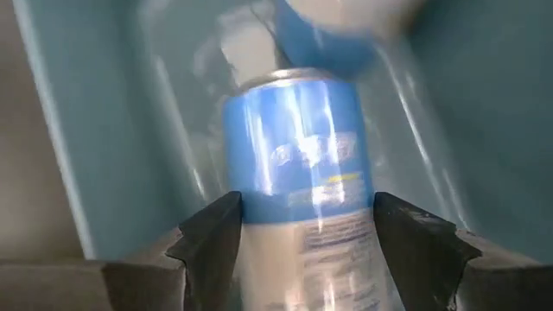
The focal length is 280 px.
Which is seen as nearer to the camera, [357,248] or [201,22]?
[357,248]

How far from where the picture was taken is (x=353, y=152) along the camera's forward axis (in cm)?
10.7

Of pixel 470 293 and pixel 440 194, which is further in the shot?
pixel 440 194

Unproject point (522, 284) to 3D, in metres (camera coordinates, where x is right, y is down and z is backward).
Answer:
(0.041, 0.022, -0.048)

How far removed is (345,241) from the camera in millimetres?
102

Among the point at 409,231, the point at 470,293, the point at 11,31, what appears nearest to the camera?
the point at 470,293

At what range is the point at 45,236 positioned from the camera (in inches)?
6.28

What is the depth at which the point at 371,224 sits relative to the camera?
107 millimetres

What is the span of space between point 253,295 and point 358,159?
6.4cm

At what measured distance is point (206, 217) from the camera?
3.19 inches

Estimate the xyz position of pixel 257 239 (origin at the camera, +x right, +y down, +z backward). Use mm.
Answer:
(-8, 31, -104)

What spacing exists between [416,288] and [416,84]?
123mm

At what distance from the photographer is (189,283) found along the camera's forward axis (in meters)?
0.062

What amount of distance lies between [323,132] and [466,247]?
0.184 feet

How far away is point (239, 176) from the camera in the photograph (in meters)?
0.111

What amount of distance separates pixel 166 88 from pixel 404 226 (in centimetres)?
14.8

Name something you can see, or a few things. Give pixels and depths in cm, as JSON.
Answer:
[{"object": "blue can", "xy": [299, 180], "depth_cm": 10.3}]

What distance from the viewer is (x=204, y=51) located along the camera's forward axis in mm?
171
